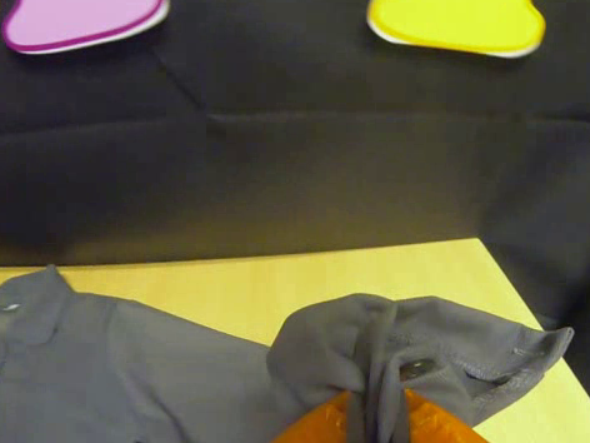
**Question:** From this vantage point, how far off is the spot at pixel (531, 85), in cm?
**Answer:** approx. 32.8 cm

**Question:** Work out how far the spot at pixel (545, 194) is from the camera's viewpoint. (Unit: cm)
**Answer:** approx. 43.1 cm

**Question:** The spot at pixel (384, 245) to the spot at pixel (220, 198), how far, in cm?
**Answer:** approx. 22.2 cm

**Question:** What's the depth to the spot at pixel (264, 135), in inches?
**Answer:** approx. 14.4 in

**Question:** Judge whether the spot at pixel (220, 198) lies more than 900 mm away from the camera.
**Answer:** no

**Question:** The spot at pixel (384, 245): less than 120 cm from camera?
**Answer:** yes

